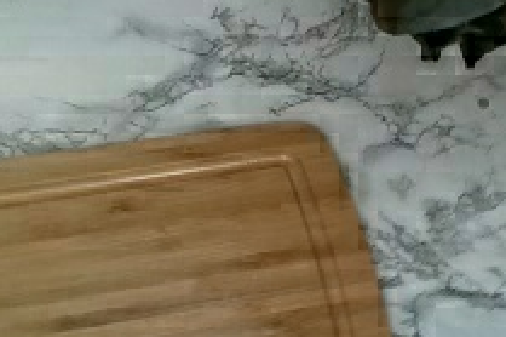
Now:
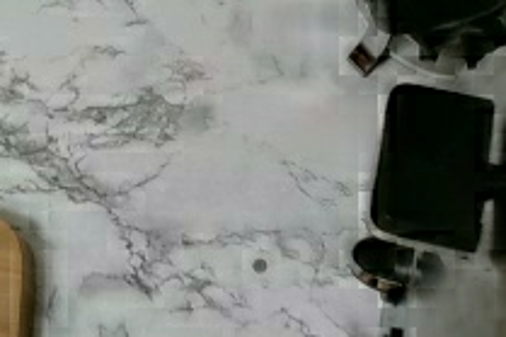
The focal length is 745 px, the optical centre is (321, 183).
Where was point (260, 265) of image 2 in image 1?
[483, 102]
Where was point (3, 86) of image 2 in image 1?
[240, 33]
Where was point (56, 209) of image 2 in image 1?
[321, 110]
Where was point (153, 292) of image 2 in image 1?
[415, 146]
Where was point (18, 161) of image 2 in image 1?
[277, 85]
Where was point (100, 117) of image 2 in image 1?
[320, 33]
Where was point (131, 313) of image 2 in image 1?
[407, 166]
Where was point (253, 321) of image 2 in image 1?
[495, 143]
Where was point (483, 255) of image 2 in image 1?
out of view
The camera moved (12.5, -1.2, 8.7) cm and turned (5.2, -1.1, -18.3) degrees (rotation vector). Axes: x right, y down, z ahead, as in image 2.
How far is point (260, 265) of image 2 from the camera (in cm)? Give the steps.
Match in image 1: (483, 102)
Lens distortion: small
With the camera's turn undone = (483, 102) rotated by (-5.2, 1.1, 18.3) degrees = (504, 226)
Disparity in x = 504 - 260 = 244 px
Pixels from centre = 504 - 321 = 183 px
Depth = (focal length * move right - pixels from centre * move ahead) / disparity = (745 * 12.5 - 183 * 8.7) / 244 = (9312.5 - 1592.1) / 244 = 7720.4 / 244 = 31.6 cm
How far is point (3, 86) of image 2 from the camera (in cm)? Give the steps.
Match in image 1: (240, 33)
Lens distortion: small
With the camera's turn undone = (240, 33) rotated by (-5.2, 1.1, 18.3) degrees = (295, 86)
Disparity in x = 295 - 3 = 292 px
Pixels from centre = 295 - 321 = -26 px
Depth = (focal length * move right - pixels from centre * move ahead) / disparity = (745 * 12.5 - (-26) * 8.7) / 292 = (9312.5 - (-226.2)) / 292 = 9538.7 / 292 = 32.7 cm
